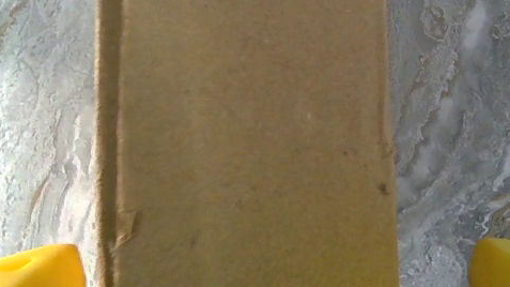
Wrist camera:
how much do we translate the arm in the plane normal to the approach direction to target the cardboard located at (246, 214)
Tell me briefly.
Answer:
Approximately 0.5cm to the left and 2.7cm up.
